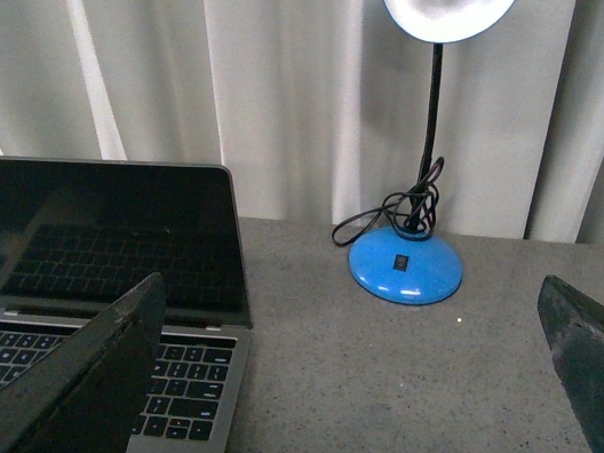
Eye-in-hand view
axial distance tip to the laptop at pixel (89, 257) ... 251 millimetres.
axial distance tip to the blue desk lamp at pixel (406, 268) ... 329 millimetres.
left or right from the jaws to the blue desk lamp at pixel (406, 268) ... Right.
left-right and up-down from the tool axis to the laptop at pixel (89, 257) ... Left 208 millimetres, then down 198 millimetres.
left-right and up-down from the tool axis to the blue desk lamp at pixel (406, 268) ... Right 106 millimetres, then down 276 millimetres.
